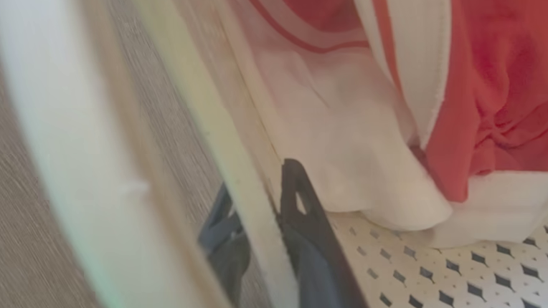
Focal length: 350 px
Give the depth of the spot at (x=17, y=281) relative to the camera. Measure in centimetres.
About 40.7 centimetres.
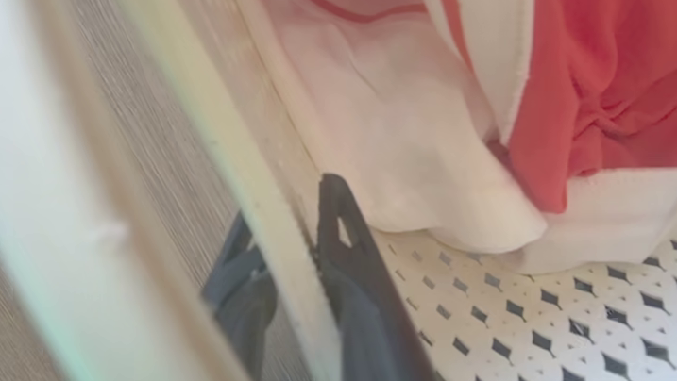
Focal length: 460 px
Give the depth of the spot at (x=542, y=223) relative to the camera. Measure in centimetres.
About 13.0 centimetres.
